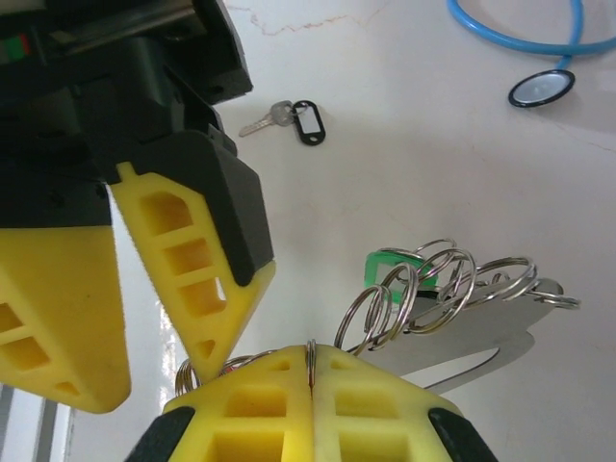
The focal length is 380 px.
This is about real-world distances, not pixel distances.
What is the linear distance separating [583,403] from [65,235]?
0.884ft

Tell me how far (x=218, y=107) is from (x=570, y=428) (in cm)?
33.7

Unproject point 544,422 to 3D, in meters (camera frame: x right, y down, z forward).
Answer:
(0.134, 0.107, 0.210)

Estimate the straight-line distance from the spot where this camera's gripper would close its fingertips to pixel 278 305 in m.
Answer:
0.16

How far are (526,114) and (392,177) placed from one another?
129 mm

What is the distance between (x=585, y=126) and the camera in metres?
0.30

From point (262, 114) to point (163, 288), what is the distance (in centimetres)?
25.9

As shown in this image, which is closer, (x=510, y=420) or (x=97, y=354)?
(x=97, y=354)

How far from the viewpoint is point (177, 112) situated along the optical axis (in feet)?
0.28

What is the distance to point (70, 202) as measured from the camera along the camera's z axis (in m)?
0.12

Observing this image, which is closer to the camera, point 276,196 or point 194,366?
point 194,366

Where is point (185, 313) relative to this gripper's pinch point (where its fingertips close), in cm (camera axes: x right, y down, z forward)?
(-3.2, -1.3, 0.1)

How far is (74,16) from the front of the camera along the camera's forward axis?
0.08 meters

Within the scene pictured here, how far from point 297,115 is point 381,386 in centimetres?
27.9

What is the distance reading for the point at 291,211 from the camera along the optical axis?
281mm

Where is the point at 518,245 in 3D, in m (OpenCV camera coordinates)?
(0.145, 0.010, 0.257)

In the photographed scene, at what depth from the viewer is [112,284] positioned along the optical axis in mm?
130

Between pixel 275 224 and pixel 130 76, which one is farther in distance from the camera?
pixel 275 224

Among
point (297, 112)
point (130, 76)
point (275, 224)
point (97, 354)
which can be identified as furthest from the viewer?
point (297, 112)

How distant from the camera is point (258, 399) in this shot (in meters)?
0.07

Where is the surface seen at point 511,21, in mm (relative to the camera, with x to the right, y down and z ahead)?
(195, -199, 355)

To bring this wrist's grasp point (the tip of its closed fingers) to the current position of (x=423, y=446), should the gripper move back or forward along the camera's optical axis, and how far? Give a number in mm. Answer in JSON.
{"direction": "back", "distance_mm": 40}

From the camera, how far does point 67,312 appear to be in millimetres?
105

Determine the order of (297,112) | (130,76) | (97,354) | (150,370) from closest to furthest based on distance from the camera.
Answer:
(130,76), (97,354), (150,370), (297,112)

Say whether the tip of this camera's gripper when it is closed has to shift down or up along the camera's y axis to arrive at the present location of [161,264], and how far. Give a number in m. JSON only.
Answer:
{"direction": "up", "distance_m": 0.026}

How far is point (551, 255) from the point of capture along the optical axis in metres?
0.25

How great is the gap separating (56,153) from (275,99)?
24.9cm
